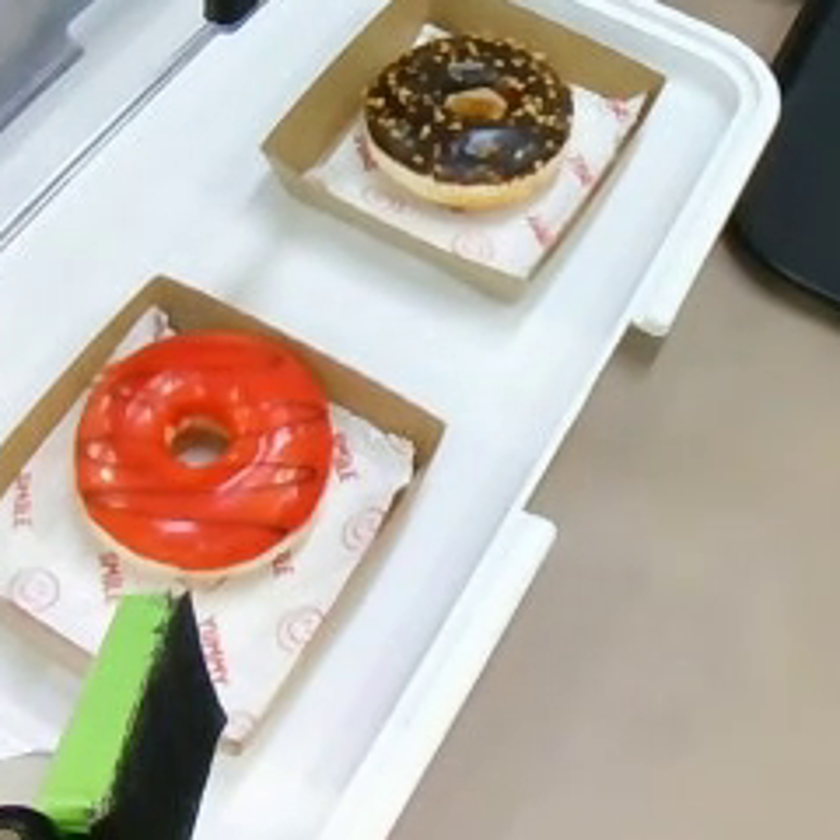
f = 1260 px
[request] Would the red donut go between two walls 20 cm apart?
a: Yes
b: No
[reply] a
